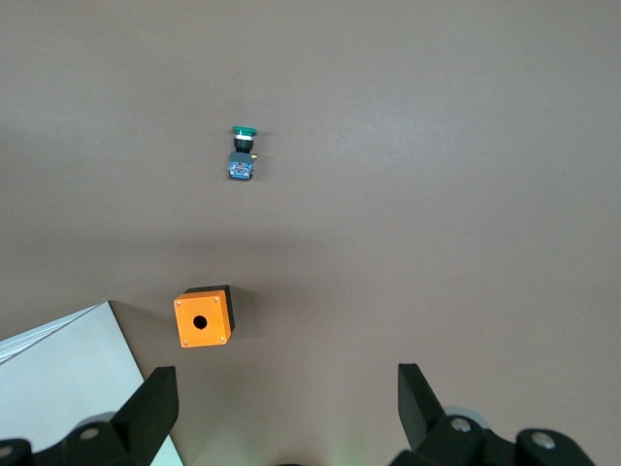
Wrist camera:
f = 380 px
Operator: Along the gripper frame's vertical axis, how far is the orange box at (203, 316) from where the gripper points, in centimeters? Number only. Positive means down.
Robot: 11.5
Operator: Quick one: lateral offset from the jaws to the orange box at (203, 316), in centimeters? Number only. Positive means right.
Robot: -15.5
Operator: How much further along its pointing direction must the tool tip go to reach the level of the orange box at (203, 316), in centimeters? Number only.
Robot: 40.6
